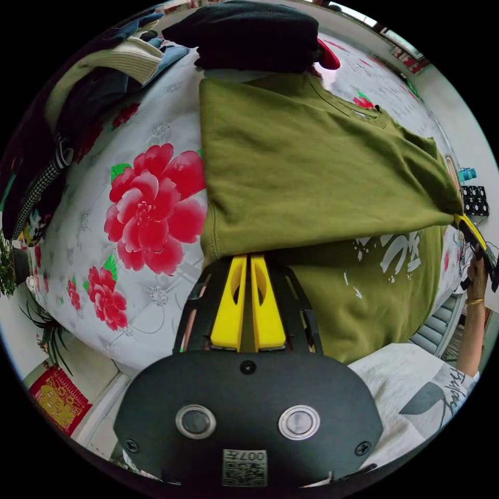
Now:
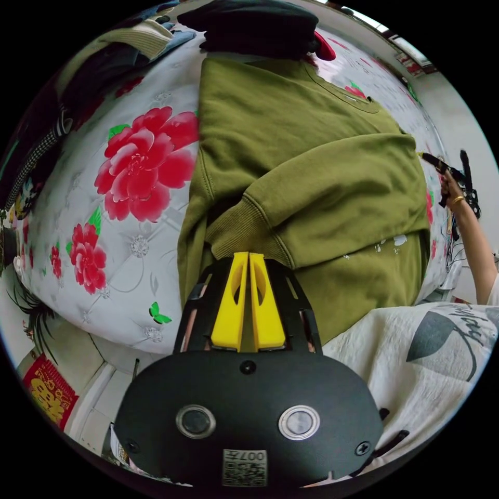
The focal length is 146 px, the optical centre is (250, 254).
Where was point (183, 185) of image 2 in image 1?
[195, 240]
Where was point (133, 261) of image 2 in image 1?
[154, 308]
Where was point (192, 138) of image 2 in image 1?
[199, 184]
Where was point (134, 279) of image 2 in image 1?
[156, 324]
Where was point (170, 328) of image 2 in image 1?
hidden
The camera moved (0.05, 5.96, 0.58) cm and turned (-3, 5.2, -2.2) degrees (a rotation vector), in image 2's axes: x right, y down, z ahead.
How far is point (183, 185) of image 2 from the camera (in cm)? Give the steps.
In image 1: (195, 240)
Lens distortion: too large to triangulate
Estimated depth ~ 16.9 cm
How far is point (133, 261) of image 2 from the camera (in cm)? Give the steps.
In image 1: (154, 308)
Lens distortion: too large to triangulate
Estimated depth ~ 17.6 cm
